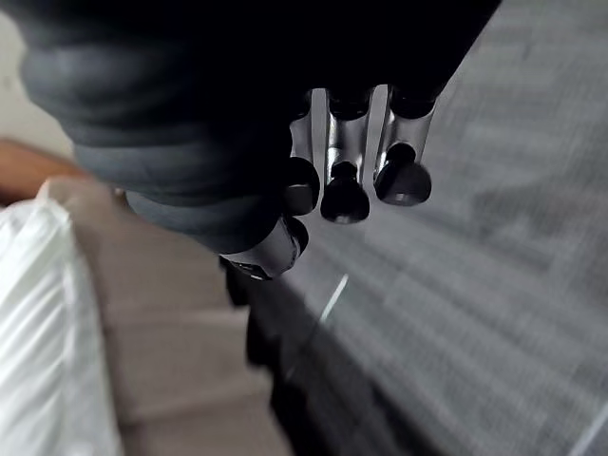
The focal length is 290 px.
- From where the camera stands, is point 340,373 or point 500,106 closer?
Options: point 340,373 | point 500,106
- point 500,106
- From where the camera stands, is point 313,288 or point 572,396 closer?
Options: point 572,396 | point 313,288
- point 572,396
- From where the camera stands, is point 284,249 or point 536,314 closer?
Options: point 284,249 | point 536,314
- point 284,249
- camera to point 299,247 distance pls
Options: 32.6 cm | 19.5 cm | 11.7 cm
- 11.7 cm
